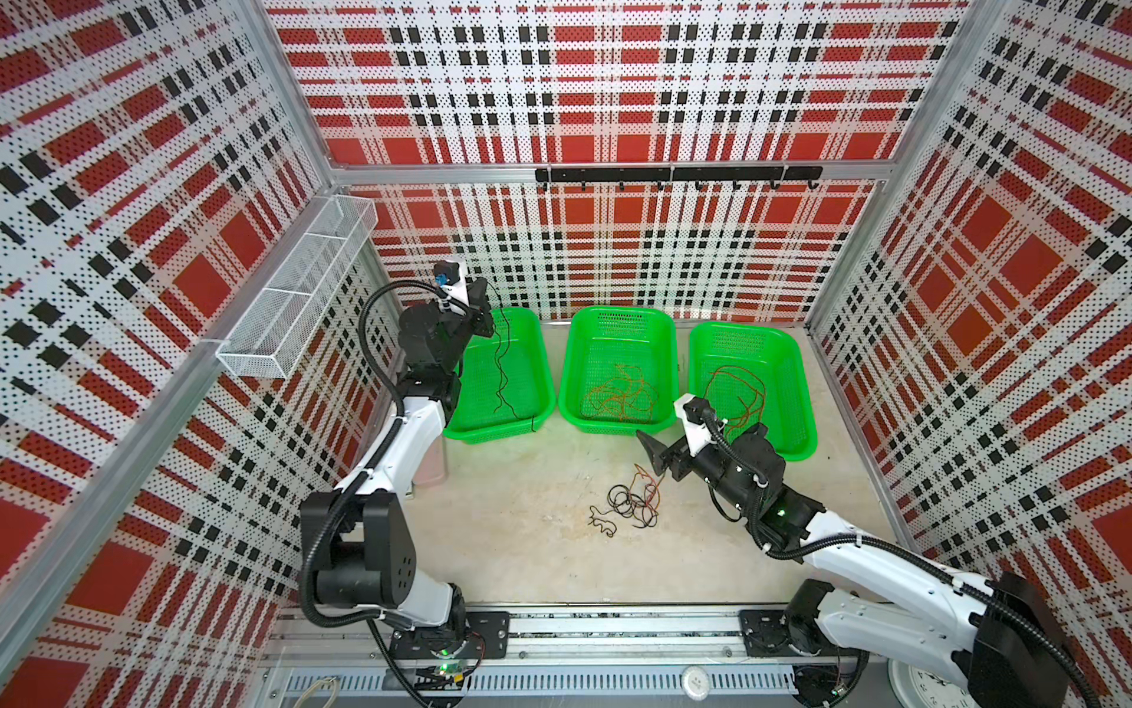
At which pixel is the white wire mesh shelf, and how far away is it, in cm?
(309, 275), 79.8 cm
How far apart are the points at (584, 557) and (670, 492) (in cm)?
22.4
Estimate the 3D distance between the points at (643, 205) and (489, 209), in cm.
35.7
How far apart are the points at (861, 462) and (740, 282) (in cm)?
53.7
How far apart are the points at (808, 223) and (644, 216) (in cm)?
39.4
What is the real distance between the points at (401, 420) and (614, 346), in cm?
71.0
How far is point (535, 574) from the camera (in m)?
0.828
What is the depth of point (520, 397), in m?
1.063
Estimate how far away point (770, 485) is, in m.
0.556
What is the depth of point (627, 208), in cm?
100.6
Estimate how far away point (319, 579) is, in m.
0.442
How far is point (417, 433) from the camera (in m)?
0.548
